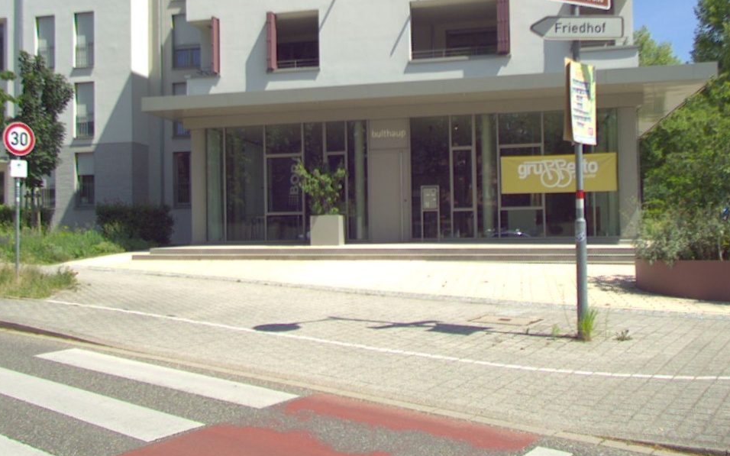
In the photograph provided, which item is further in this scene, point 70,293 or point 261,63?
point 261,63

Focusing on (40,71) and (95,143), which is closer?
(40,71)

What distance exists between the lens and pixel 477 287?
13.5m

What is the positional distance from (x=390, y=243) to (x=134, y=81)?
14.9m

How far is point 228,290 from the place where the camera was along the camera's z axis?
13.4 metres

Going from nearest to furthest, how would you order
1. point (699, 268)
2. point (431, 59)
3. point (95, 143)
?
point (699, 268) → point (431, 59) → point (95, 143)

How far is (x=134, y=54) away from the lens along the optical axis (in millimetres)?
30738

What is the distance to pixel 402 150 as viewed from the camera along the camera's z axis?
21.7 metres

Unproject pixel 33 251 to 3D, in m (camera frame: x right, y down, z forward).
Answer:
(-9.24, 0.64, 20.72)

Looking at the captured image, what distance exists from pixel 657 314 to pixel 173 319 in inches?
255

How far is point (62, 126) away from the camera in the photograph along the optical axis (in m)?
24.8

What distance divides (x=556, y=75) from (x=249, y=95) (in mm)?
8171

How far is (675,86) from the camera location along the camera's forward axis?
19686 mm

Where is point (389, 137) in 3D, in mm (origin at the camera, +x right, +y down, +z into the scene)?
(682, -2539, 21808)

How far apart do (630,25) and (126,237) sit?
748 inches

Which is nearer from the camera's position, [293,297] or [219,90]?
[293,297]

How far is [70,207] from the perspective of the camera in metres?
30.9

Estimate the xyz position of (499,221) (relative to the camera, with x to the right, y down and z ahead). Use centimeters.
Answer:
(364, -17, 2113)

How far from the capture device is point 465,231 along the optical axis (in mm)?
21403

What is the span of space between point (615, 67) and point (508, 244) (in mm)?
5360

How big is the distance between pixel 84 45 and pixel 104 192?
613 centimetres

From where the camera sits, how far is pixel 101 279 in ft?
50.7

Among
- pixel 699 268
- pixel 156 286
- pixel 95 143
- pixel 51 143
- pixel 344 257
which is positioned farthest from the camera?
pixel 95 143
